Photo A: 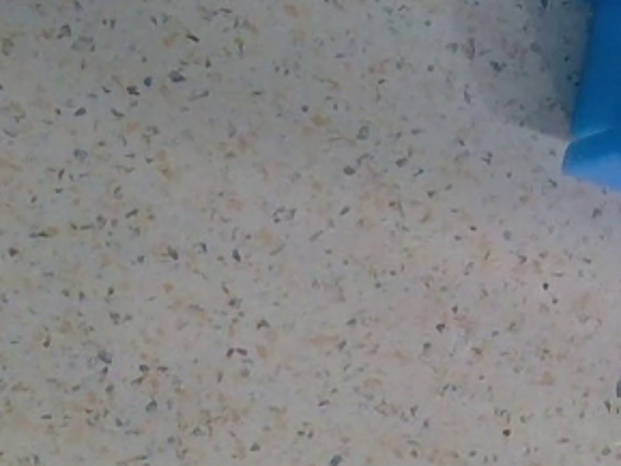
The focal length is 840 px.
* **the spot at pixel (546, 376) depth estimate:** 251 mm
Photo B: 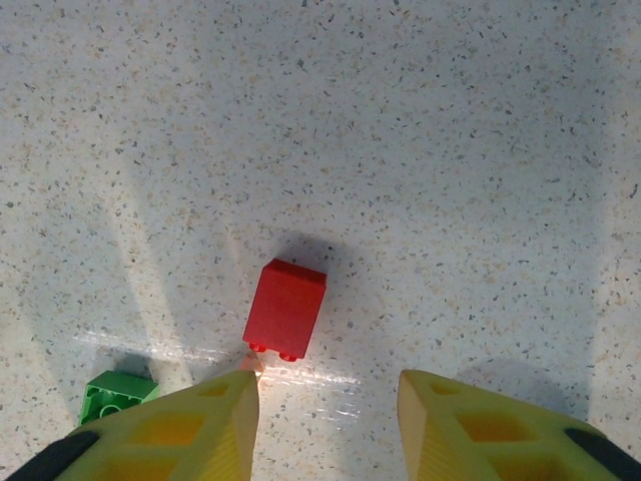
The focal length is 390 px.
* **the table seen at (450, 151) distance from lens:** 210 mm
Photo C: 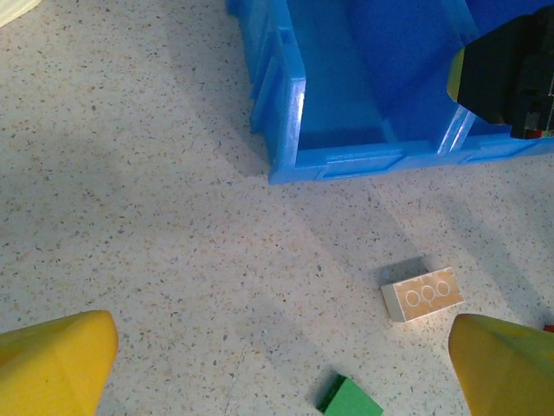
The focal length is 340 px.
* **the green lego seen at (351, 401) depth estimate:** 248 mm
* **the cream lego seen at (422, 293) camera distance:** 282 mm
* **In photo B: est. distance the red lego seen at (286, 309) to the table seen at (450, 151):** 121 mm
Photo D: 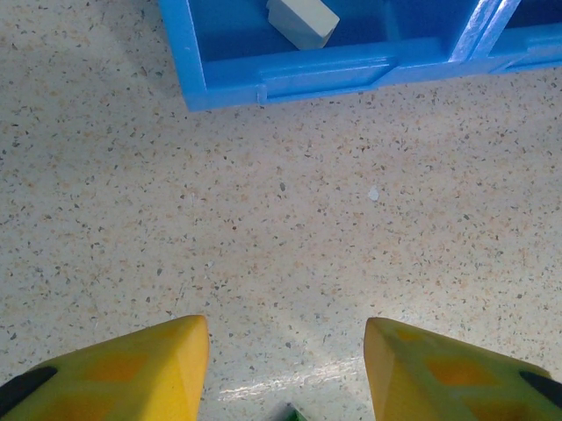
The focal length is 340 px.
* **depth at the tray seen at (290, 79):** 175 mm
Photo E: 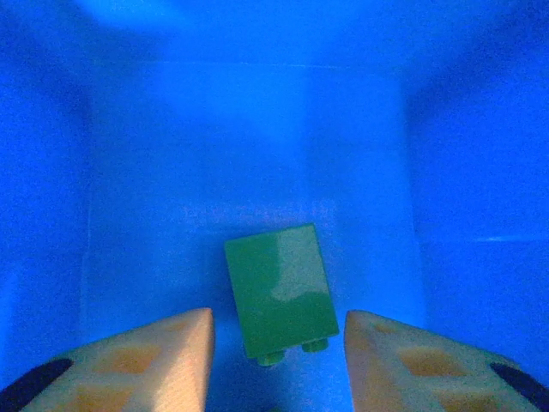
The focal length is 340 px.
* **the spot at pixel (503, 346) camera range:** 99 mm
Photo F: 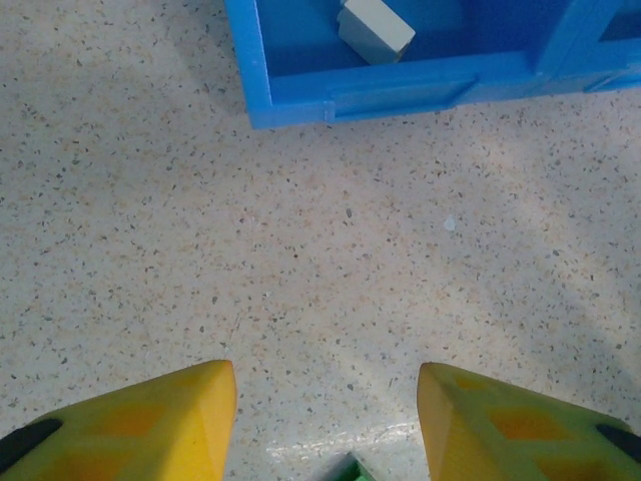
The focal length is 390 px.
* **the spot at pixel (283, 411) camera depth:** 232 mm
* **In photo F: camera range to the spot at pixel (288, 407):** 232 mm
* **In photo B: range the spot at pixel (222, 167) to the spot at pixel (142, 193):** 48 mm
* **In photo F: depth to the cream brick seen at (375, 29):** 206 mm
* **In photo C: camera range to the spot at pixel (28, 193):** 249 mm
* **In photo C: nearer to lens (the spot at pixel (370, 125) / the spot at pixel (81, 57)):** the spot at pixel (81, 57)
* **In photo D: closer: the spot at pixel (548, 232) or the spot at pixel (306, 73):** the spot at pixel (306, 73)
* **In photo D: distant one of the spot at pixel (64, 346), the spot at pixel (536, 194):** the spot at pixel (536, 194)
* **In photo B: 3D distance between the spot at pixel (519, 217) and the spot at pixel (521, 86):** 69 mm
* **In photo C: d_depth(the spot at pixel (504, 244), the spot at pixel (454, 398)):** 61 mm
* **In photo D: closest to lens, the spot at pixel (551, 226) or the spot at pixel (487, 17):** the spot at pixel (487, 17)
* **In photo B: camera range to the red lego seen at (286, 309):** 188 mm
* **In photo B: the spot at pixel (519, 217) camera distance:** 212 mm
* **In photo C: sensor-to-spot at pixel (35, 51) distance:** 283 mm
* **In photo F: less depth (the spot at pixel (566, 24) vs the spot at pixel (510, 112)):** the spot at pixel (566, 24)
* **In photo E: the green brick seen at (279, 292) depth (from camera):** 109 mm
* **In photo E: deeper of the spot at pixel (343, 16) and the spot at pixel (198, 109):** the spot at pixel (198, 109)
